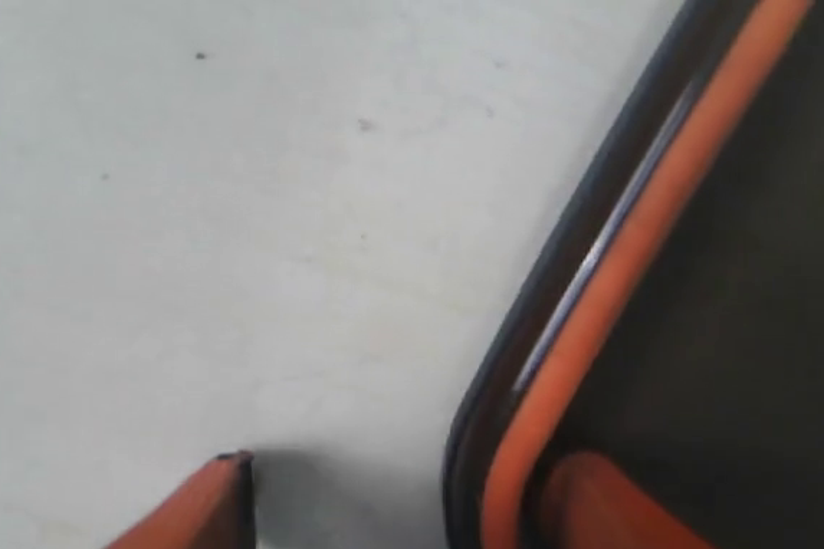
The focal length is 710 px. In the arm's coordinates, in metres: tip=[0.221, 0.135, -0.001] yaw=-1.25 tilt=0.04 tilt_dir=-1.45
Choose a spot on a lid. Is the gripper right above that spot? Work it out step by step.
Lid: at (732, 286)
Going straight down, the gripper lands at: (405, 450)
Error right in the image ~ 0.054 m
Error up in the image ~ 0.036 m
Image right, in the arm's axes = (cos(yaw), sin(yaw)) = (cos(-1.25), sin(-1.25)) = (0.315, -0.949)
Image up, in the arm's axes = (-sin(yaw), cos(yaw)) = (0.949, 0.315)
Move = error right * image right + error up * image up = 0.054 * (0.315, -0.949) + 0.036 * (0.949, 0.315) = (0.051, -0.040) m
New position = tip + move = (0.221, 0.135) + (0.051, -0.040) = (0.272, 0.095) m
Length of the move = sqrt(0.051**2 + (-0.040)**2) = 0.065 m
Lined up (within 0.02 m)? 0.065 >= 0.02, so no
